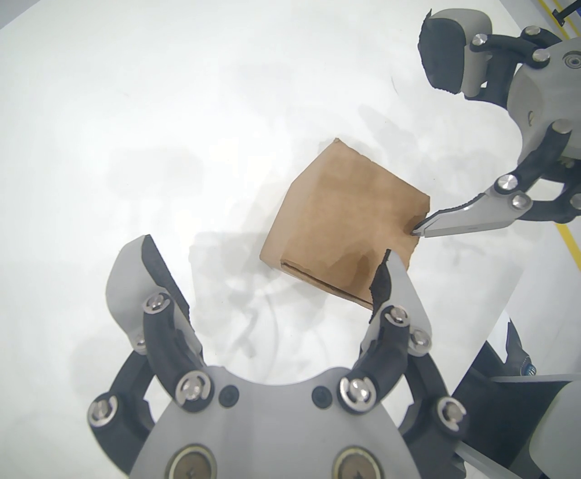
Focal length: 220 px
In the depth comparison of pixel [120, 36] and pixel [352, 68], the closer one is pixel [120, 36].
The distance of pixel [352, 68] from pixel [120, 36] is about 22.4 centimeters.
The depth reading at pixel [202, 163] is 18.5 centimeters.
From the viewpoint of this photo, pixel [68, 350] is 15.6 centimeters away.
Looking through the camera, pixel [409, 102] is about 23.7 centimeters away.
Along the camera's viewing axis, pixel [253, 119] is 19.6 centimeters out.
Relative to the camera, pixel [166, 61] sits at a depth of 18.2 centimeters.
